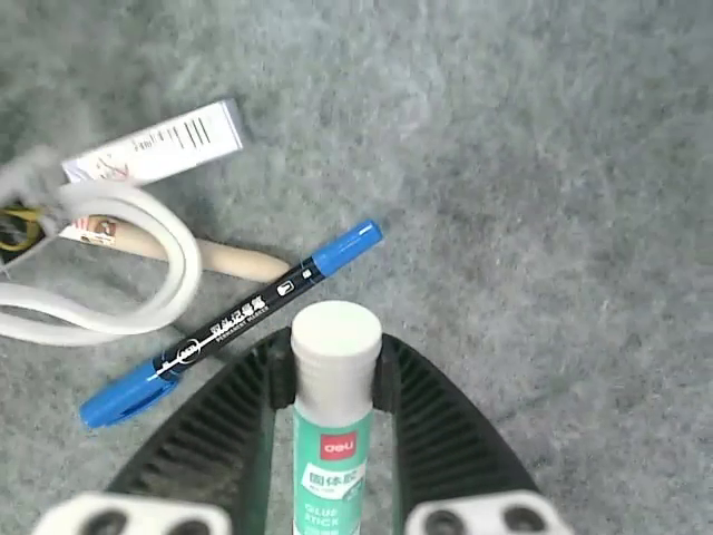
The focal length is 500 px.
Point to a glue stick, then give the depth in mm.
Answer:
(330, 447), 127 mm

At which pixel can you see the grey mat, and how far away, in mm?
(536, 167), 188 mm

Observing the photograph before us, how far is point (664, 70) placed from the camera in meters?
0.178

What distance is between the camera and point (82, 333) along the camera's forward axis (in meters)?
0.184

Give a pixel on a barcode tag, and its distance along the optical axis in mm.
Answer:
(156,145), 175 mm

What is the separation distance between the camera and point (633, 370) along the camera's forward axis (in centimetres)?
21.3

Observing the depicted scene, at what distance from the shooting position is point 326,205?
19.1 centimetres

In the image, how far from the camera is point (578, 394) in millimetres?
216

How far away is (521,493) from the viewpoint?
80 millimetres

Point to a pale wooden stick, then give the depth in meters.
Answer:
[241,263], 0.194 meters

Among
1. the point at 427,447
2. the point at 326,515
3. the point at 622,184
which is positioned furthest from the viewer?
the point at 622,184

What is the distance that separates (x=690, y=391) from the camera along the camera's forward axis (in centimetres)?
21.5

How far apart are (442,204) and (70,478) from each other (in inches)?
8.01

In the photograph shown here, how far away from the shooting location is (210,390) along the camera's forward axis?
4.19 inches

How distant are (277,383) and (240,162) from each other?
98 millimetres

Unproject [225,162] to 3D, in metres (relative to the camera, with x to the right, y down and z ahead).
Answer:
(-0.052, -0.039, 0.186)

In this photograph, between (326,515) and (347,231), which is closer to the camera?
(326,515)

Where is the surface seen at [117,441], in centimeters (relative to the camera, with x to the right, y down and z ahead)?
(-10.9, 7.6, 22.0)

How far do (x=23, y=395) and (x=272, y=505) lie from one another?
4.63 inches

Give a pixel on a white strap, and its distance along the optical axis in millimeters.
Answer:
[167, 280], 190 millimeters

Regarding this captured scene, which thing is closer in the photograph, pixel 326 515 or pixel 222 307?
pixel 326 515

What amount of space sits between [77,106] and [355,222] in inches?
4.23

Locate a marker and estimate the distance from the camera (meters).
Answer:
(230,323), 0.197 meters
